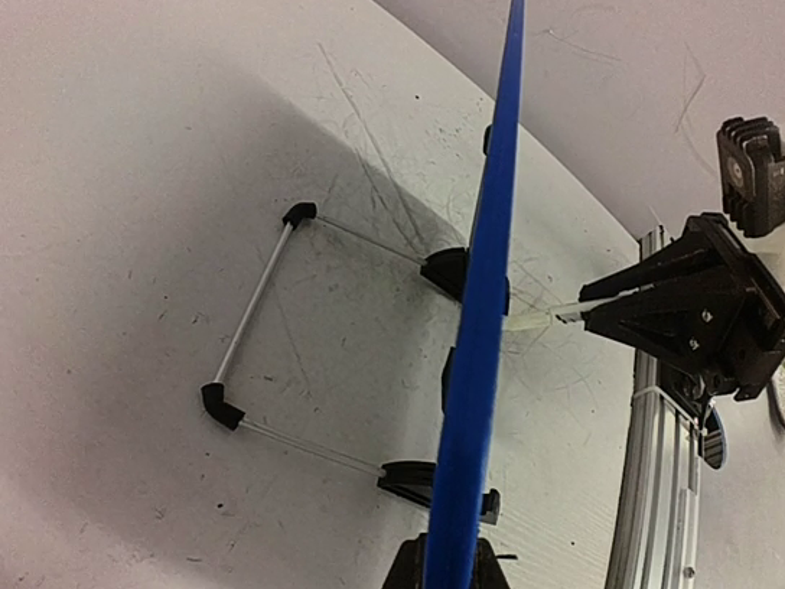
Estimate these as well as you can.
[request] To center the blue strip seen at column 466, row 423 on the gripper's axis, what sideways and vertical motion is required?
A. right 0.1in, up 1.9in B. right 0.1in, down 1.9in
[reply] A.
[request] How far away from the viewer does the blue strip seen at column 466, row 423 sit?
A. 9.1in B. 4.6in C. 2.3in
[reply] C.
